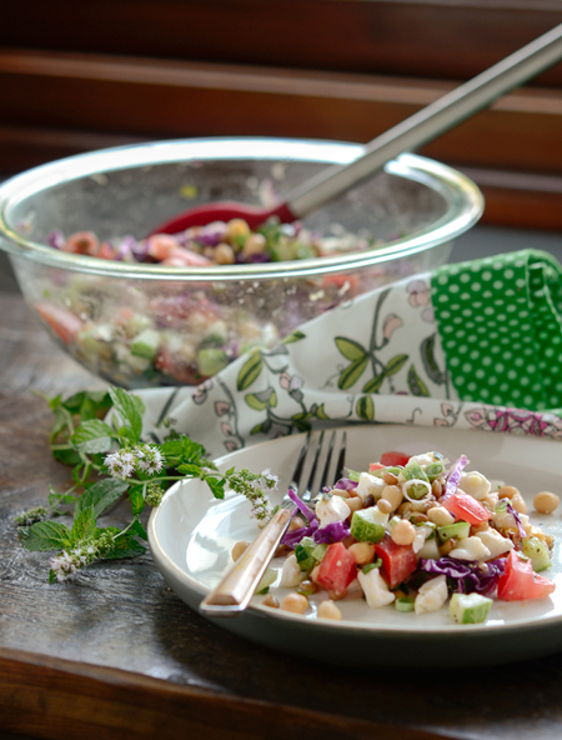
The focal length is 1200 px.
Operator: gripper aperture needed for the diced cucumber located at 470,608?
Robot: I'd put it at 1.7 cm.
Operator: How broad is the diced tomato located at 336,569?
Robot: Around 1.6 cm across.
Operator: Tell me the distance from the viewpoint to the fork located at 276,526.
Robot: Approximately 54.9 cm.
